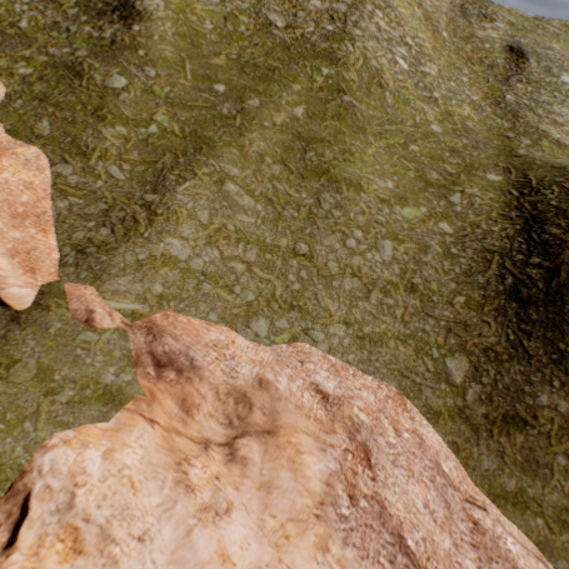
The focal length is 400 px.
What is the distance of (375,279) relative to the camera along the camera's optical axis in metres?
22.2

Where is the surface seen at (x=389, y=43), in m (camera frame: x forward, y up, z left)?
(34.80, 22.75, -9.90)

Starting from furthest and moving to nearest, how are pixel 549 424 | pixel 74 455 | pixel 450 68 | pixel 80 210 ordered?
pixel 450 68, pixel 80 210, pixel 549 424, pixel 74 455

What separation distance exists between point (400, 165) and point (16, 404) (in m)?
24.7

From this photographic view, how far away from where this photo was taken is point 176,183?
2262cm

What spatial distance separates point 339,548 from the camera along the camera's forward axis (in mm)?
14534

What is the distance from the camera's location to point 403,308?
2167 centimetres

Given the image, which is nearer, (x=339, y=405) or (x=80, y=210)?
(x=339, y=405)

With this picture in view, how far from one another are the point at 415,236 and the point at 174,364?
15.5m

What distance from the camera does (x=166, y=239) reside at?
20502 millimetres

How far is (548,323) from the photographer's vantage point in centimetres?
2045

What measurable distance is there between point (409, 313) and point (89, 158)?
19850 mm

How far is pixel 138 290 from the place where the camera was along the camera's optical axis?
62.3 feet

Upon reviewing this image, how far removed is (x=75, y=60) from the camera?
26614mm

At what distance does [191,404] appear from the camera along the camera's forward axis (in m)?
17.2

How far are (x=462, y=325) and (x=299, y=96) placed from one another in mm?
19646

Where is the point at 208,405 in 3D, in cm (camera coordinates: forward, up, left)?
(1721, -482, 300)

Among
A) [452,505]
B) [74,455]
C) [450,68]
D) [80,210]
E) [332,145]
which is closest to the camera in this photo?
[74,455]

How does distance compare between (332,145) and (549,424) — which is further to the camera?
(332,145)

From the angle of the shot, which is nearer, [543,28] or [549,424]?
[549,424]

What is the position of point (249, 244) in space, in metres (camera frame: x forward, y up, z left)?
(21.66, 2.24, 1.81)

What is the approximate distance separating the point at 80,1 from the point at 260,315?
28.3 meters

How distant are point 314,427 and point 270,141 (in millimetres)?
17508
